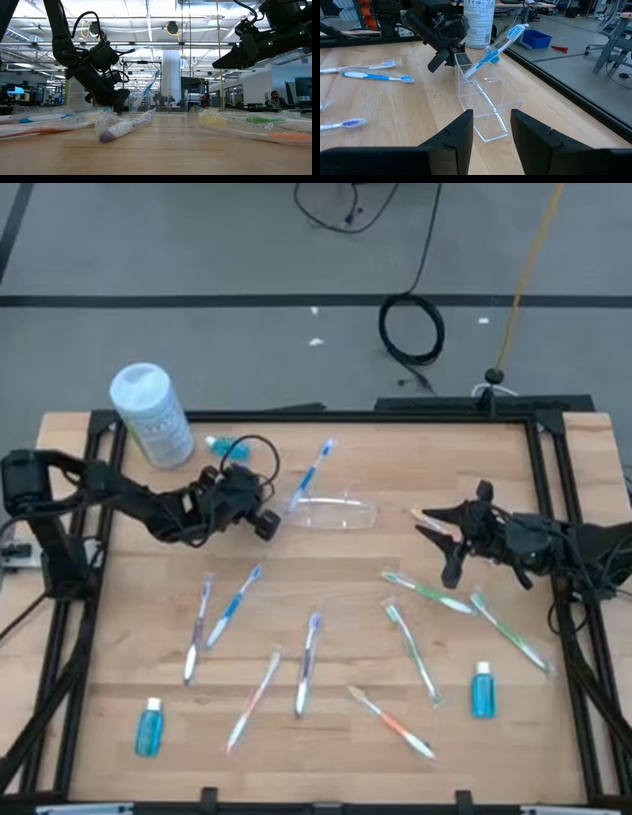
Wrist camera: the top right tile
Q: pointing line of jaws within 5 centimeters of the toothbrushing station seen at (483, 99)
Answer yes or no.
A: no
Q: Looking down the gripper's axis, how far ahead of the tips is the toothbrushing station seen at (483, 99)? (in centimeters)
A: Around 21.6 centimeters forward.
